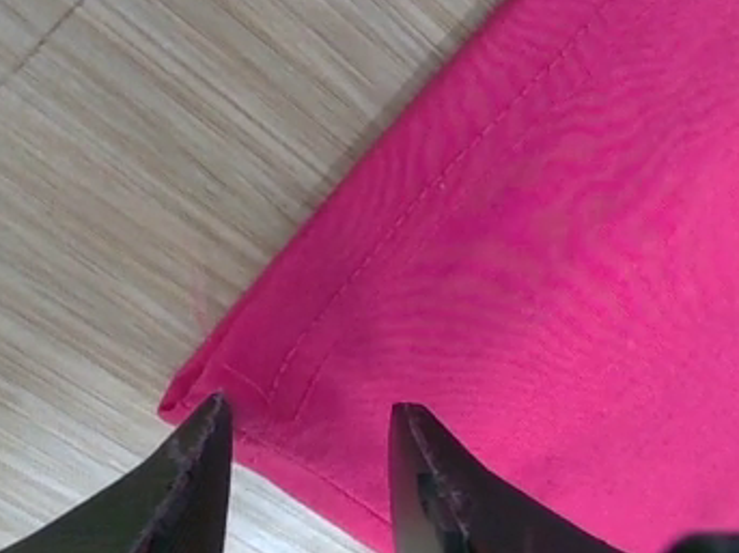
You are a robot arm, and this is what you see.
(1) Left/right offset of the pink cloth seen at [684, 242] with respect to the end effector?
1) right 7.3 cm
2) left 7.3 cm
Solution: 1) right 7.3 cm
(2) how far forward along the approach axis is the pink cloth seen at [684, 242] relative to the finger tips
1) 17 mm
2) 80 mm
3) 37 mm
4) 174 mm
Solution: 3) 37 mm
